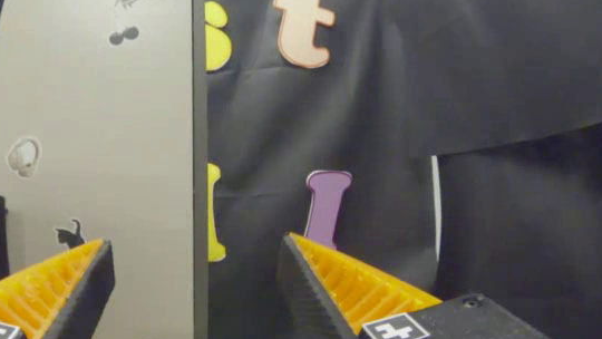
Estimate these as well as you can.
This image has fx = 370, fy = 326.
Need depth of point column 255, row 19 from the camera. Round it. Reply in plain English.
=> 39 inches from the camera.
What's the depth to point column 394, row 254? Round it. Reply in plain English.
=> Estimated at 42 inches.
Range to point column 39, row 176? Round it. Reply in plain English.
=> Around 13 inches.
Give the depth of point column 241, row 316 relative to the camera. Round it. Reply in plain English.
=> 38 inches.
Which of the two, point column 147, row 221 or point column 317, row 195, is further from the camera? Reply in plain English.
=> Point column 317, row 195, it's more distant.
